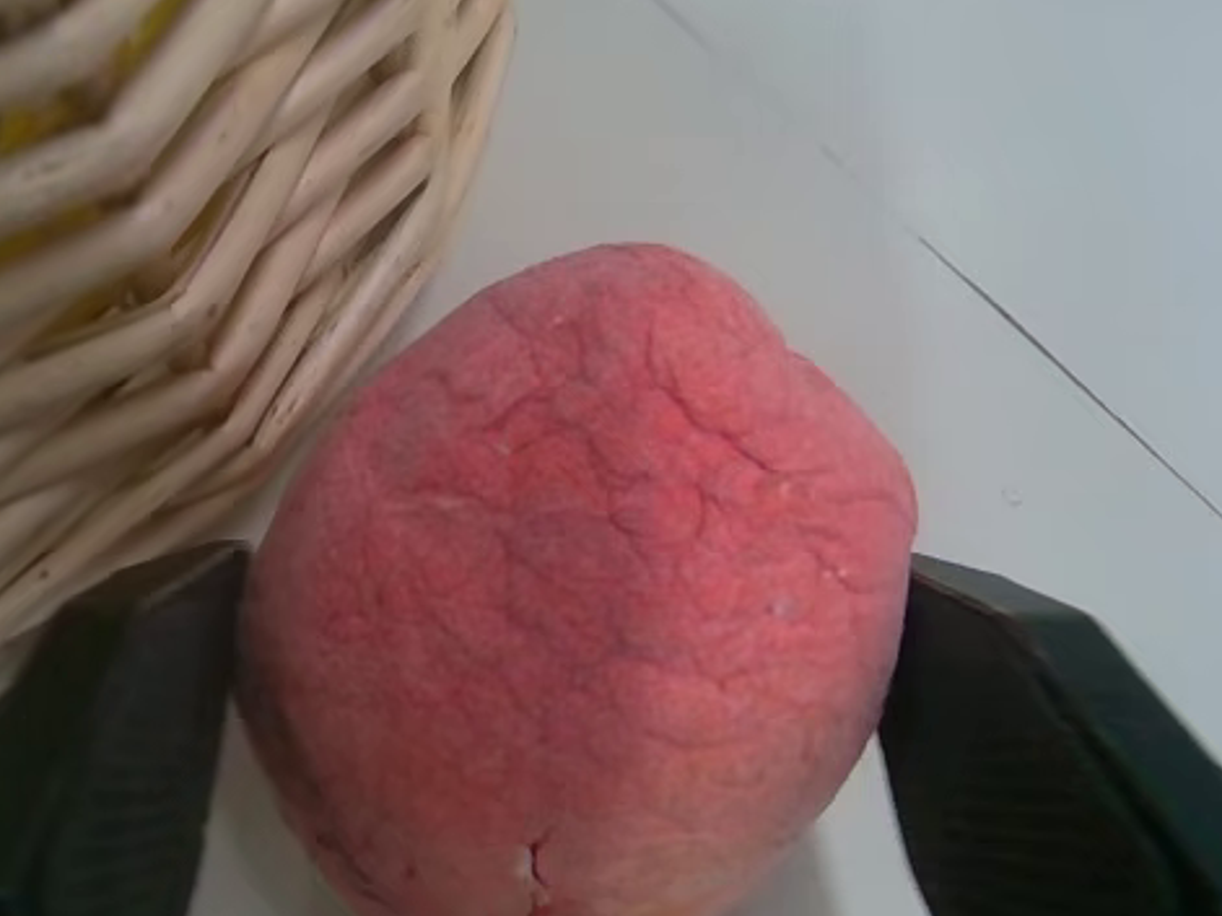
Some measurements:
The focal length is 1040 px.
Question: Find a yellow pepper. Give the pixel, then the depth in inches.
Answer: I can't see the yellow pepper here.

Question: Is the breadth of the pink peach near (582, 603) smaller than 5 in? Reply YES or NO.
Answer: YES

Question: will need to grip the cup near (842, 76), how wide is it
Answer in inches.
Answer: This photo doesn't show any cup.

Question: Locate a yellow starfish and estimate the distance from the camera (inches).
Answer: I don't see any yellow starfish in this image.

